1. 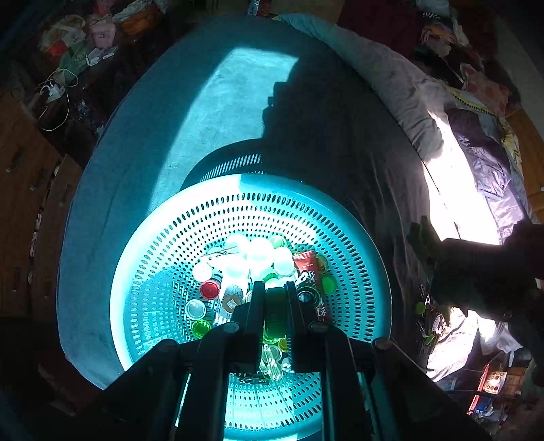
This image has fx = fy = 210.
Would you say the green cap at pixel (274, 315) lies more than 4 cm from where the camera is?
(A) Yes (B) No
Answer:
(A)
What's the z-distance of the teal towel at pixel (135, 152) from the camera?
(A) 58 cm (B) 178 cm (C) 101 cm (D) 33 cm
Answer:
(D)
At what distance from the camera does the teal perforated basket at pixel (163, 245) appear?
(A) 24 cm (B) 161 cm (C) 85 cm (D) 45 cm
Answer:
(A)
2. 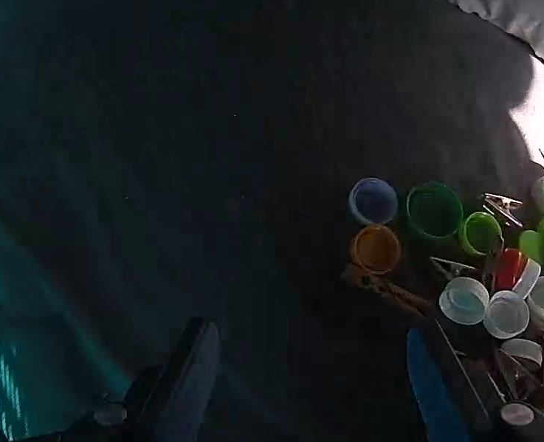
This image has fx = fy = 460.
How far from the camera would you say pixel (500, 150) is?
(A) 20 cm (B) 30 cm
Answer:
(B)
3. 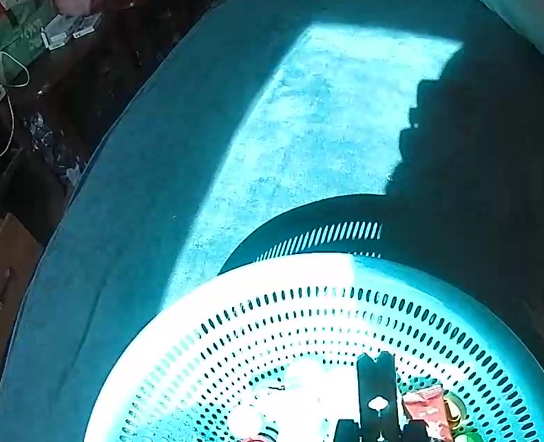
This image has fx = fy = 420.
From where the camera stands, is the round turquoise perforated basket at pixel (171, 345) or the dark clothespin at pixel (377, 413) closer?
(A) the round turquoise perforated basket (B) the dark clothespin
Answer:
(B)
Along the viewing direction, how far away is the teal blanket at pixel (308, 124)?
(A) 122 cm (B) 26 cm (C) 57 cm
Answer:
(C)
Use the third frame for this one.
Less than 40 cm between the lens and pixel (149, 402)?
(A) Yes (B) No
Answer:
(A)
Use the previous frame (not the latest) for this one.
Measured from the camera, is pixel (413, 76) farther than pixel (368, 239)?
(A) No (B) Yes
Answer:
(B)
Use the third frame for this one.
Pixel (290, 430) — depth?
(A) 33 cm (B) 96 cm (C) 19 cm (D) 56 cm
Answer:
(A)
